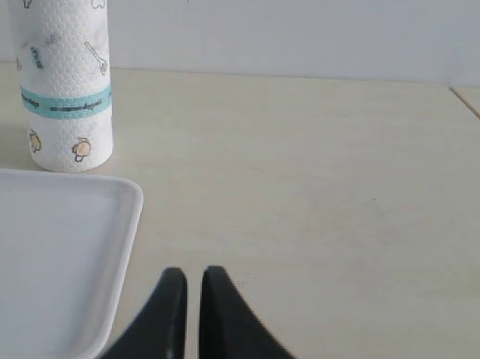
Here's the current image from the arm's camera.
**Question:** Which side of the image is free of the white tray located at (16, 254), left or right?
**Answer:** Right

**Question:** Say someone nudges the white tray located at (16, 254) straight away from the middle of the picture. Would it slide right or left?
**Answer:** Left

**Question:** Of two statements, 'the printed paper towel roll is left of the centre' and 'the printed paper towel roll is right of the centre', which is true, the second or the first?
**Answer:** The first

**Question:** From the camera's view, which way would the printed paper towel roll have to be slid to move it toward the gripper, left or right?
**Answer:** Right

